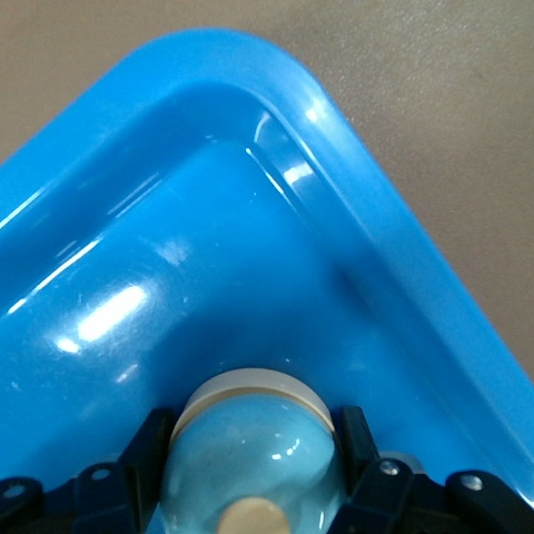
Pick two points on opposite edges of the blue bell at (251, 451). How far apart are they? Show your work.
Actual span: about 5.0 cm
Endpoints: (169, 451), (337, 451)
Apparent span = 337 - 169 = 168 px
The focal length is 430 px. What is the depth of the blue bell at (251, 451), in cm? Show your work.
Depth = focal length * actual span / apparent span = 430 * 5.0 / 168 = 12.8 cm
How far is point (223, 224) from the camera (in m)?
0.140
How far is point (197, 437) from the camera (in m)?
0.125
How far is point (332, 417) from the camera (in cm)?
15.3
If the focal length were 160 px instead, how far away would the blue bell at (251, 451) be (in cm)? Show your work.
Depth = focal length * actual span / apparent span = 160 * 5.0 / 168 = 4.8 cm
